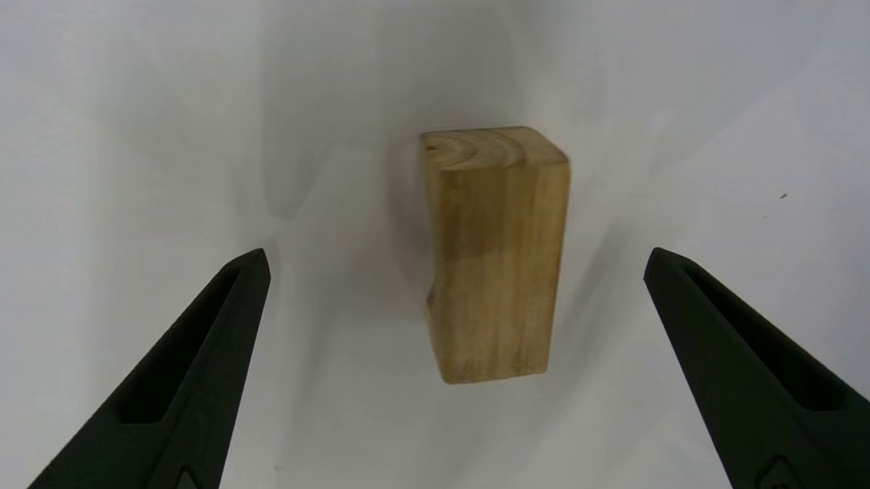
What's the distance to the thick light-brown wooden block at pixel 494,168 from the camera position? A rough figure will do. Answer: about 10 cm
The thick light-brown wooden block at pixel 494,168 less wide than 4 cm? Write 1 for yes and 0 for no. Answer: 1
